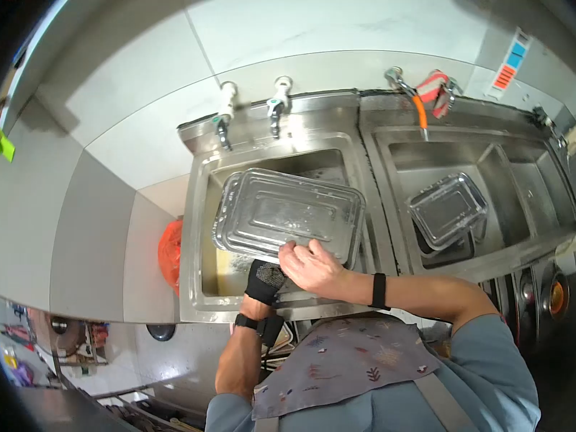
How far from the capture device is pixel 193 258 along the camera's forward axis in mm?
602

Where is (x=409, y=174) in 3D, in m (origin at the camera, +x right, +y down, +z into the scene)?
(0.468, -0.167, 0.761)

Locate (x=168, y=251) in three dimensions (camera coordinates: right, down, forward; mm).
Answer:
(-551, 157, 900)

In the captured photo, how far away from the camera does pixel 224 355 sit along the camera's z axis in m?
0.37

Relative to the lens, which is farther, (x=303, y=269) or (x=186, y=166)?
(x=186, y=166)

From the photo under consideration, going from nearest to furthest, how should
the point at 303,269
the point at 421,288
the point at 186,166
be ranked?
1. the point at 421,288
2. the point at 303,269
3. the point at 186,166

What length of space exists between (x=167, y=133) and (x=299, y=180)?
57.1cm

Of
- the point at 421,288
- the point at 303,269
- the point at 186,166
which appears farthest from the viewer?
the point at 186,166

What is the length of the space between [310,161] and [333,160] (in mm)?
78

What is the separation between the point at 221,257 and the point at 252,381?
432 mm

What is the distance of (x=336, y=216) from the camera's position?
453 millimetres

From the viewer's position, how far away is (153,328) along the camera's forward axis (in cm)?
155.3

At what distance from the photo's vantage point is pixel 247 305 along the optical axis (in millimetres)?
444

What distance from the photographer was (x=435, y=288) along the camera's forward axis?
287mm

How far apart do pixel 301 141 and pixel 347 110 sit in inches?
7.33

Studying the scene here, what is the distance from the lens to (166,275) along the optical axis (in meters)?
0.97

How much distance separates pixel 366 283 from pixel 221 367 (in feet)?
1.09

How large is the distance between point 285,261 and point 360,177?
34.4cm

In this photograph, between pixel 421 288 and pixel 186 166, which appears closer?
pixel 421 288

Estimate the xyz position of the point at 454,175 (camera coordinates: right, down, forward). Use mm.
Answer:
(595, -154, 625)

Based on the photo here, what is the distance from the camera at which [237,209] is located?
0.48 m

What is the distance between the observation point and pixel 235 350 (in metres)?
0.37
